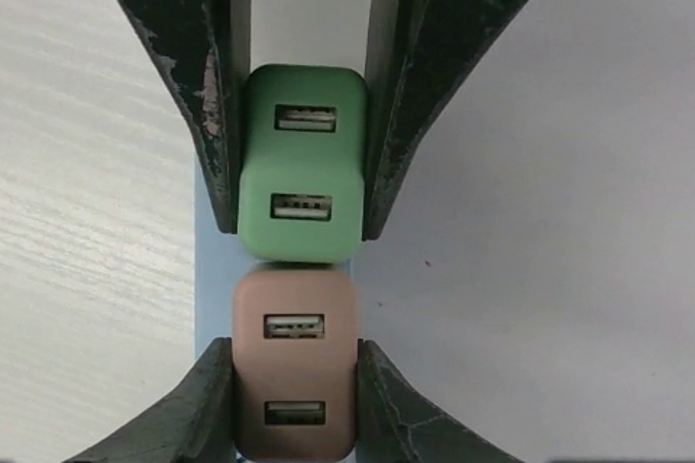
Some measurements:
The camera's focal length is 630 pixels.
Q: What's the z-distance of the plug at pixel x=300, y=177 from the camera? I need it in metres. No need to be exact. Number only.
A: 0.13
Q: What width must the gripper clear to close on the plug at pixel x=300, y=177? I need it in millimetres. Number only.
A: 23
